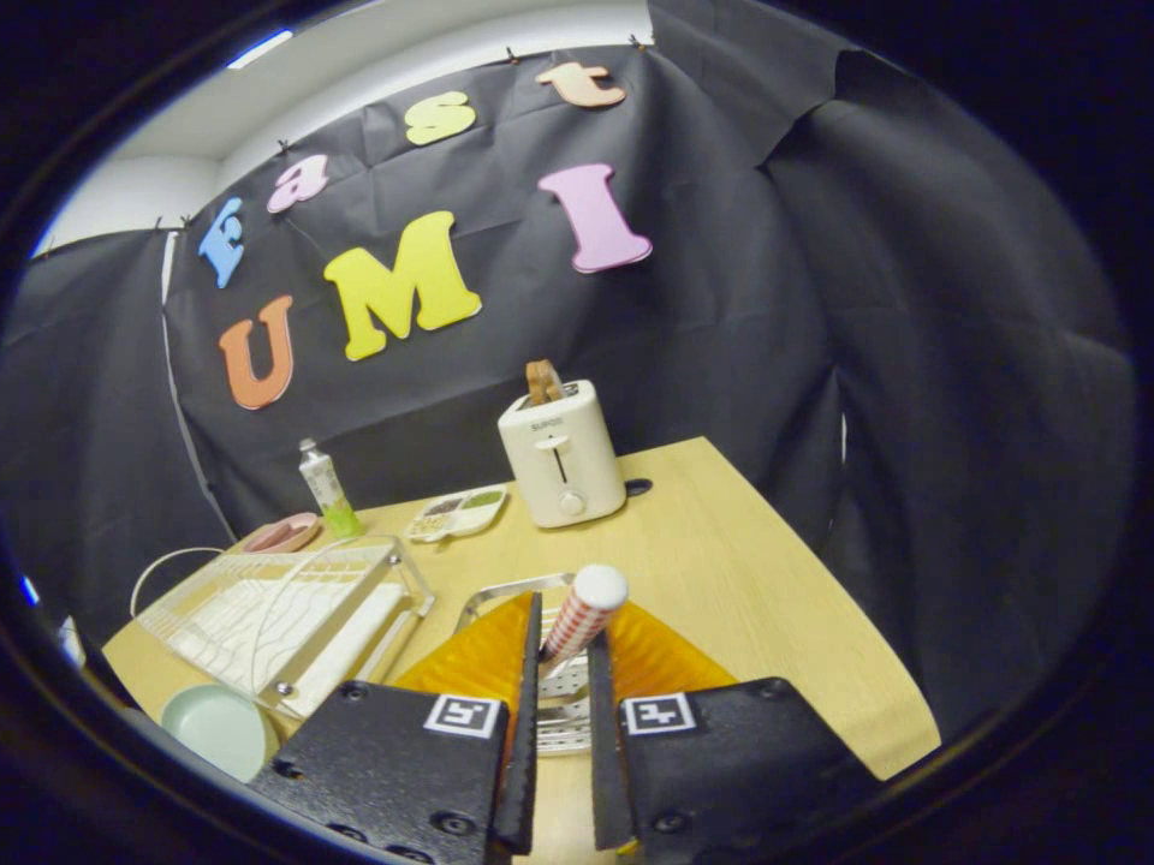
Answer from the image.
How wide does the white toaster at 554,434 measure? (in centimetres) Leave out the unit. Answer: 11.8
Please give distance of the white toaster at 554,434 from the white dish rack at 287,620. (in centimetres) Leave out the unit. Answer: 44.0
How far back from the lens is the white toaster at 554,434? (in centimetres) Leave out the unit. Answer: 42.5
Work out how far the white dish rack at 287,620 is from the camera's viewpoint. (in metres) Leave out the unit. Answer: 0.334
